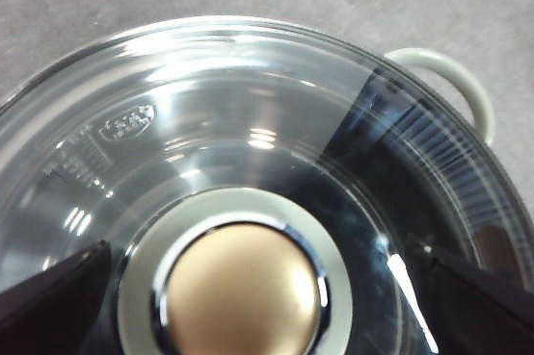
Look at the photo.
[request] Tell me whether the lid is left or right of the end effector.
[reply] left
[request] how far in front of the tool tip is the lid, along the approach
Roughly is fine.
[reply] ~100mm
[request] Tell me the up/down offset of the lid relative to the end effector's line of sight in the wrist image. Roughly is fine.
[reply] up 7mm
